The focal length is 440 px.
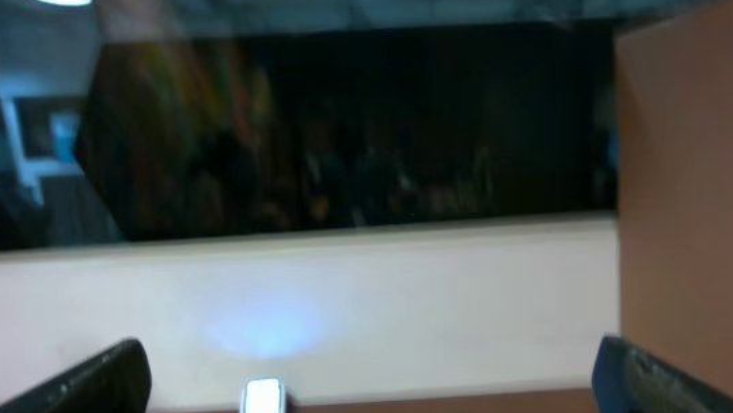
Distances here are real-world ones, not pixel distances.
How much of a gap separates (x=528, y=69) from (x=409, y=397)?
0.76m

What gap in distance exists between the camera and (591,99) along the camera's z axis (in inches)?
35.90

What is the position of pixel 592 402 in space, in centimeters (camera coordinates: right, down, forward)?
(48.1, 41.8, 92.2)

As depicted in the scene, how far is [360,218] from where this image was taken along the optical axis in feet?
3.10

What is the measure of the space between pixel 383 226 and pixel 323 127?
243 mm

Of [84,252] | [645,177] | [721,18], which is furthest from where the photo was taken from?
[84,252]

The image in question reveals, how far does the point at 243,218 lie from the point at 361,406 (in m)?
0.49

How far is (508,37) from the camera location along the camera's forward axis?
888 mm

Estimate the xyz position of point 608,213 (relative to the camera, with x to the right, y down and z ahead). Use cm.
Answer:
(51.8, 1.6, 93.7)

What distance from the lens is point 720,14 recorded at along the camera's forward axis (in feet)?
1.93

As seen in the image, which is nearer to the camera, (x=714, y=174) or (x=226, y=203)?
(x=714, y=174)

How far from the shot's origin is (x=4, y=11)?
2.855 ft

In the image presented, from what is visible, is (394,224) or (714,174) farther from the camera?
(394,224)

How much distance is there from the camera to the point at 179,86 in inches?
35.38

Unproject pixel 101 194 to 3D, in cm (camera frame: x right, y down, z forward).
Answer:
(-56.5, -2.5, 93.3)

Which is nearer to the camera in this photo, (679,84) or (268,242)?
(679,84)

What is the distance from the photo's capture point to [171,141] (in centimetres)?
91.7

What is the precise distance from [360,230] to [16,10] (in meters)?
0.81

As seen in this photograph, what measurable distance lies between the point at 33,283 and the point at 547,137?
1.14 meters

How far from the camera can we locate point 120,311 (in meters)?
0.95

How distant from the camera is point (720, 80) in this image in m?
0.60

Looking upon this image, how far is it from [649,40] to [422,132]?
420mm

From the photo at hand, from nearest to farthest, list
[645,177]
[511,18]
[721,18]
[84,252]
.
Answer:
1. [721,18]
2. [645,177]
3. [511,18]
4. [84,252]
